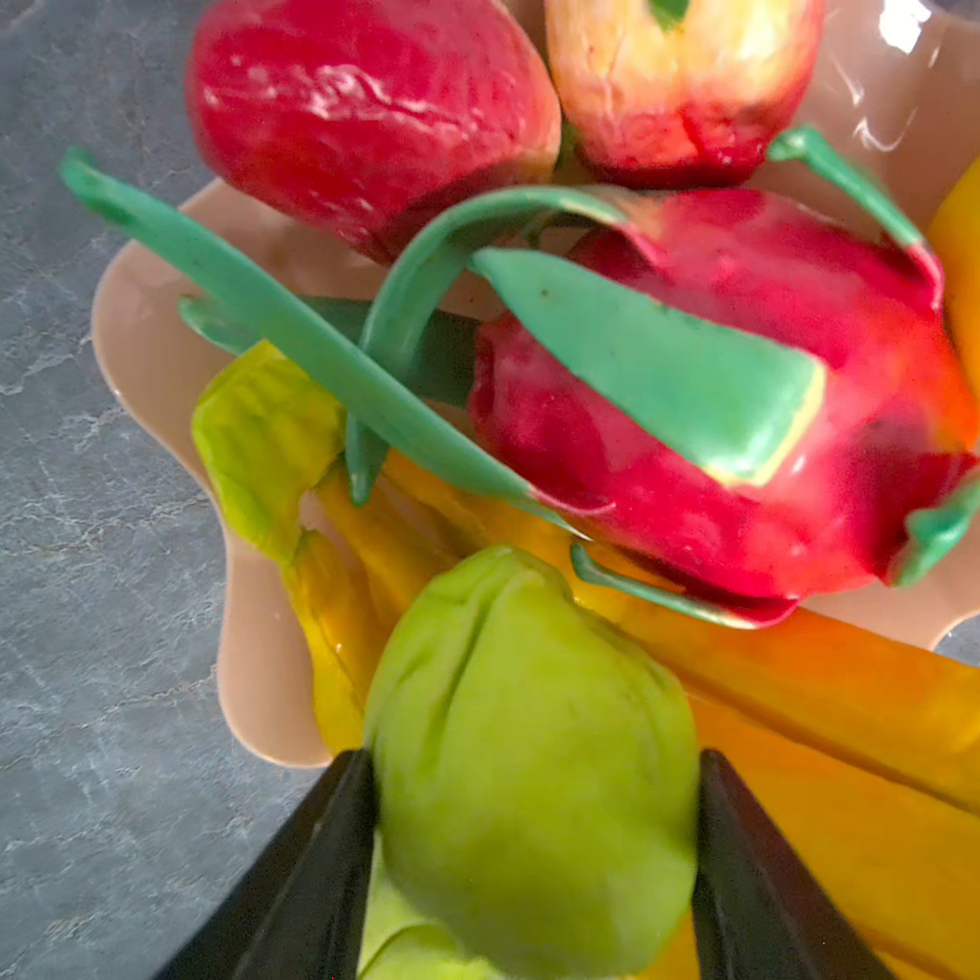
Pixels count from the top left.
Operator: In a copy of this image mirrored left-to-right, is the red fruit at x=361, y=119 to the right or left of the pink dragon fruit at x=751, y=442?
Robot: Right
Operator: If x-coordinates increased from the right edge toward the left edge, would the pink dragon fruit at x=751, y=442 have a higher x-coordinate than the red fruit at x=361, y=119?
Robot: No
